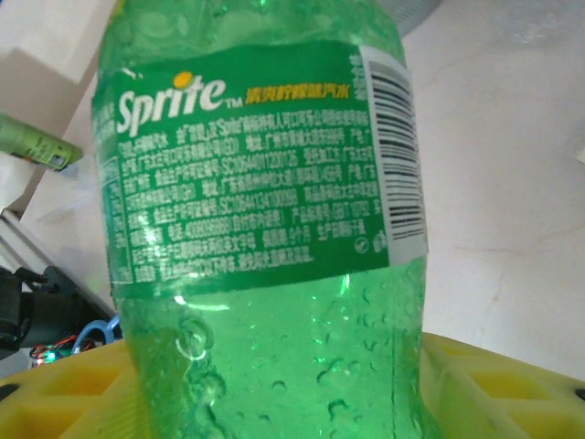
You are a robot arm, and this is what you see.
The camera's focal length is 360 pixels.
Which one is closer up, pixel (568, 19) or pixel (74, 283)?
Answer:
pixel (568, 19)
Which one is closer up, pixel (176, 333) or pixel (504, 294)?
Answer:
pixel (176, 333)
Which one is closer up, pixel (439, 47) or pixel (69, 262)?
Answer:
pixel (439, 47)
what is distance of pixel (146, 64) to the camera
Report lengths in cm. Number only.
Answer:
5.8
